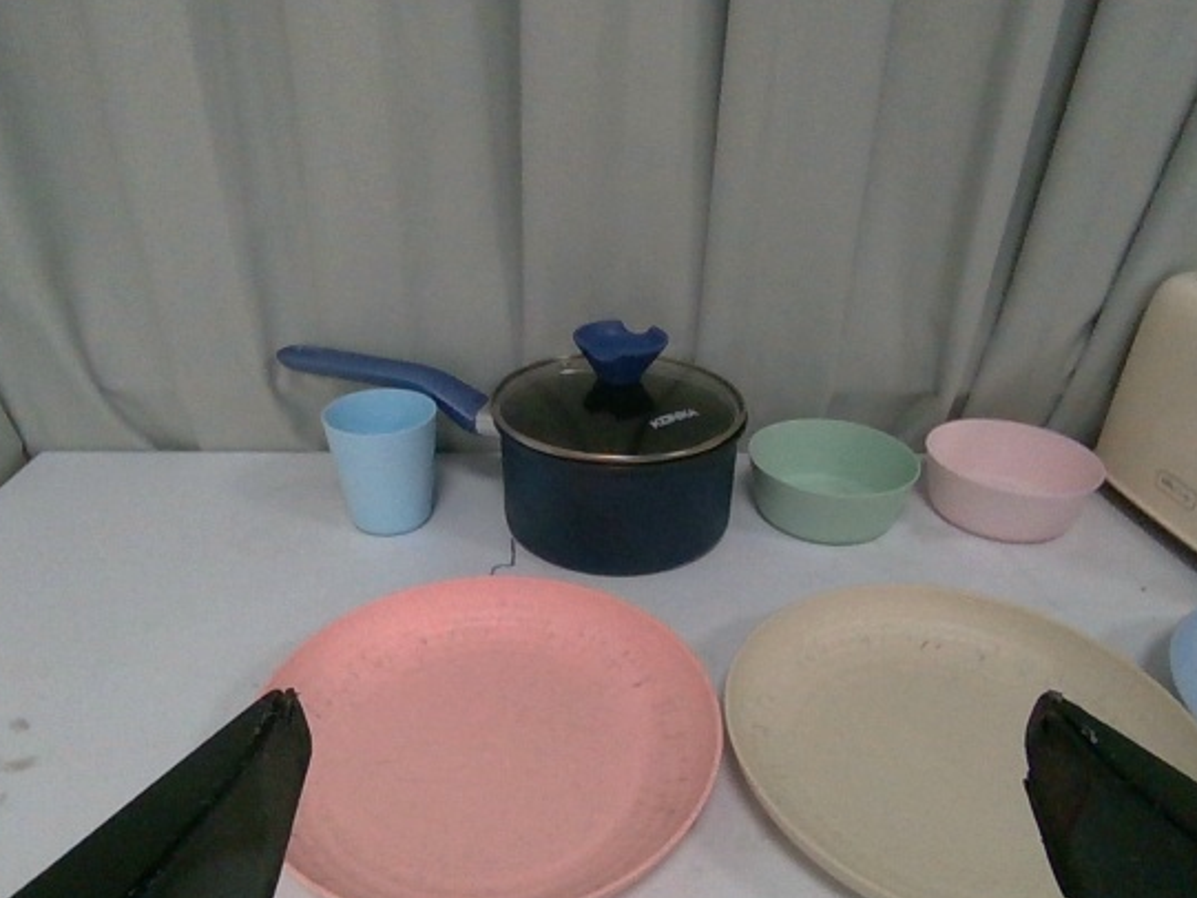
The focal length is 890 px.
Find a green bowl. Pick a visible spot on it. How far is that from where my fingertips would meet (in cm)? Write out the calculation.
Where the fingertips would meet: pixel (646, 699), depth ~ 10.2 cm
Green bowl: pixel (817, 461), depth ~ 67.7 cm
Forward = object depth - fingertip depth = 67.7 - 10.2 = 57.5 cm
Right of the fingertips ~ 18.2 cm
Down from the fingertips ~ -6.1 cm
Total distance = sqrt(forward**2 + right**2 + down**2) = sqrt(57.5**2 + 18.2**2 + (-6.1)**2) = 60.6 cm
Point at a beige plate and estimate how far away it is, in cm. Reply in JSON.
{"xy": [881, 704], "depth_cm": 46.2}
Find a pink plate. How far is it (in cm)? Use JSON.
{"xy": [516, 731], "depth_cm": 45.1}
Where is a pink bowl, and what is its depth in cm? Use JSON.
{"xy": [983, 456], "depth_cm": 68.0}
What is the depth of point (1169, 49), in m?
0.54
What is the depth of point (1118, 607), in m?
0.55
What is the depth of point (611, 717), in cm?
45.8
